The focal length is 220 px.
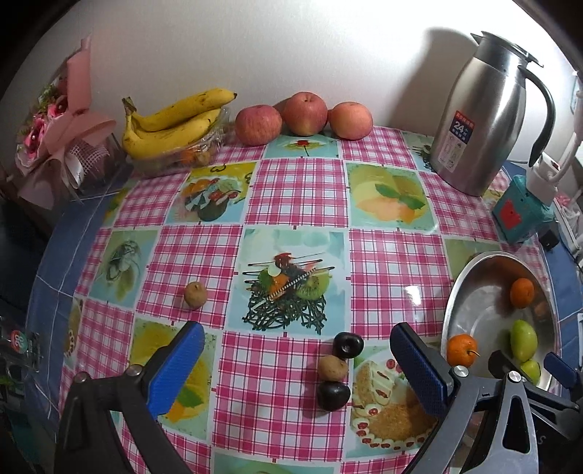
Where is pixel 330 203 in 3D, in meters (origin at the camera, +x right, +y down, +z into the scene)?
(0.043, -0.065, 0.267)

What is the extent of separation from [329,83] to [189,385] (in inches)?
18.88

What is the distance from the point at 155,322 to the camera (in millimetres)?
210

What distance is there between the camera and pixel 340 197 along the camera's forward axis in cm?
27.1

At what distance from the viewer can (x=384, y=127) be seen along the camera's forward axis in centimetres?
35.5

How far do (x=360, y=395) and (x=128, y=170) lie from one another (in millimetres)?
557

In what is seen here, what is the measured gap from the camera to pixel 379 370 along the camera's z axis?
0.588ft

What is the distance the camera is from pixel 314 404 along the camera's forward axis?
16.9cm

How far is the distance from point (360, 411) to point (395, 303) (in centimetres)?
11.2

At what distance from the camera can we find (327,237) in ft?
0.813

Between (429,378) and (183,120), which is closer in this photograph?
(429,378)

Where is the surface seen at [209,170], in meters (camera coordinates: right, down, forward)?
(-0.137, -0.137, 0.319)

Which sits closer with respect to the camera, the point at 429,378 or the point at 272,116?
the point at 429,378

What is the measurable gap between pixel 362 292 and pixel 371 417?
12.5 cm

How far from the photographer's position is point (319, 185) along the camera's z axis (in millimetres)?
281

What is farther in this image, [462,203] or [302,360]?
[462,203]

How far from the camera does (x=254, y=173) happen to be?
302mm

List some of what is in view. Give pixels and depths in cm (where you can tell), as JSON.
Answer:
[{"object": "flower bouquet", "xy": [55, 120]}, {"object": "steel thermos jug", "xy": [484, 117]}, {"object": "small brown fruit", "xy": [332, 367], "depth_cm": 16.5}]
